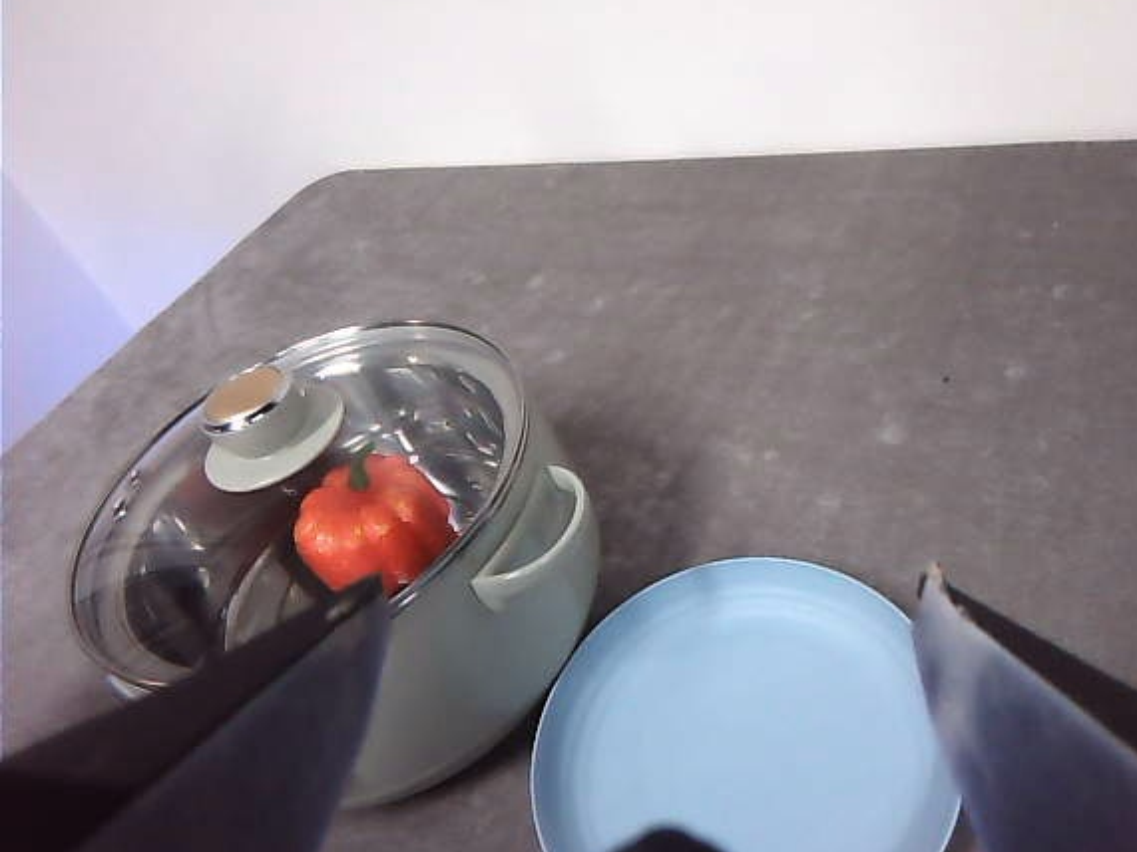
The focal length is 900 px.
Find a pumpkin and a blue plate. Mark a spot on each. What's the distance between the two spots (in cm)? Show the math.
Pumpkin: pixel (373, 520), depth ≈ 47.0 cm
Blue plate: pixel (743, 737), depth ≈ 43.2 cm
Gap across the image ≈ 21.4 cm
Depth gap = 47.0 - 43.2 = 3.8 cm
Total distance = √(gap across the image² + depth gap²) = √(21.4² + 3.8²) = 21.7 cm
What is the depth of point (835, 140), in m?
0.795
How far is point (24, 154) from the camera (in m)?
1.290
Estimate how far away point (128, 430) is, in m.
0.783
